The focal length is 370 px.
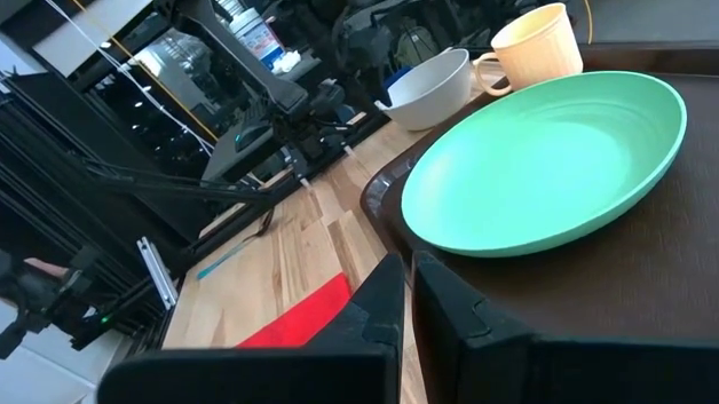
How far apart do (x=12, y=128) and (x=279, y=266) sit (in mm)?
494

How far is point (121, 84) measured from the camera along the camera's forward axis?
3.18 metres

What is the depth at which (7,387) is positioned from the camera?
8.299 ft

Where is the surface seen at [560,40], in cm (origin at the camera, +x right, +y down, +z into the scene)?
(22.7, -18.2, 41.1)

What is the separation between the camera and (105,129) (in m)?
2.93

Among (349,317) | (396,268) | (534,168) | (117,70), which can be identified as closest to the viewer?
(349,317)

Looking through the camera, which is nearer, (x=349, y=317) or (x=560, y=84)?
(x=349, y=317)

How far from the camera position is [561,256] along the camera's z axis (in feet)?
0.93

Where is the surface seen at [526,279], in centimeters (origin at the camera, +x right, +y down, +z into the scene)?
(13.0, 6.1, 28.6)

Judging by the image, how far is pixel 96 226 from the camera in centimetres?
250.3

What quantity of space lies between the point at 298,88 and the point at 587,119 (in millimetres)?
490

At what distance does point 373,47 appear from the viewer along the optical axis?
1.718 ft

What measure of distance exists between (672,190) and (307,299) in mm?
358

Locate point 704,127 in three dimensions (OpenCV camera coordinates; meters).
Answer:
(0.281, -0.060, 0.293)

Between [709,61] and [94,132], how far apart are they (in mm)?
3355

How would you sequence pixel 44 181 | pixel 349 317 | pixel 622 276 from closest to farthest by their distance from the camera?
1. pixel 349 317
2. pixel 622 276
3. pixel 44 181

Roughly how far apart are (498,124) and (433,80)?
274 millimetres

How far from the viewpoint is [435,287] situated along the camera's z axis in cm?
7.8

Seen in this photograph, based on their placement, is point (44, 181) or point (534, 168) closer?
point (534, 168)

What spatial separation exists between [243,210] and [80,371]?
9.433 feet

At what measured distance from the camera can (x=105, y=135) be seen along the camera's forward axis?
2.88 meters

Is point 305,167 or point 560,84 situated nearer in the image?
point 560,84

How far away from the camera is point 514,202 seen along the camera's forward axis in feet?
1.15
